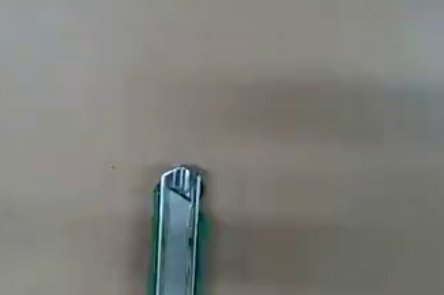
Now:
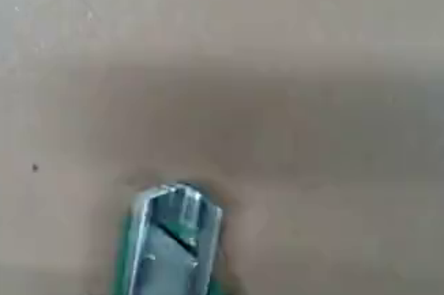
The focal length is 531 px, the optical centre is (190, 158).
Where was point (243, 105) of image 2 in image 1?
[218, 126]
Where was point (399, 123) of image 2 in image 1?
[300, 127]
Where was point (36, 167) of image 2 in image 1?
[113, 167]
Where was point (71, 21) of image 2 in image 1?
[127, 91]
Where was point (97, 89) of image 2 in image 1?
[143, 124]
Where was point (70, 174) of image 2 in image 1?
[132, 169]
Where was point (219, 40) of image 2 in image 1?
[203, 94]
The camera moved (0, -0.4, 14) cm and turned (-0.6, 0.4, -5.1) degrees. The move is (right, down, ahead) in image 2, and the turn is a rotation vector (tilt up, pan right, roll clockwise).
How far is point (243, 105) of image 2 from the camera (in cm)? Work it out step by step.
Match in image 1: (218, 126)
Lens distortion: small
With the camera's turn undone = (218, 126) rotated by (0.6, -0.4, 5.1) degrees = (217, 123)
Shift in x = 217 - 243 = -26 px
Pixels from centre = 217 - 190 = 27 px
Depth = (focal length × move right - pixels from centre × move ahead) / shift = (531 × 0 - 27 × 14) / (-26) = (0 - 378) / (-26) = -378 / (-26) = 14.5 cm
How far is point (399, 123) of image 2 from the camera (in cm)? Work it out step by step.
Match in image 1: (300, 127)
Lens distortion: small
With the camera's turn undone = (300, 127) rotated by (0.6, -0.4, 5.1) degrees = (299, 131)
Shift in x = 299 - 399 = -100 px
Pixels from centre = 299 - 190 = 109 px
Depth = (focal length × move right - pixels from centre × move ahead) / shift = (531 × 0 - 109 × 14) / (-100) = (0 - 1526) / (-100) = -1526 / (-100) = 15.3 cm
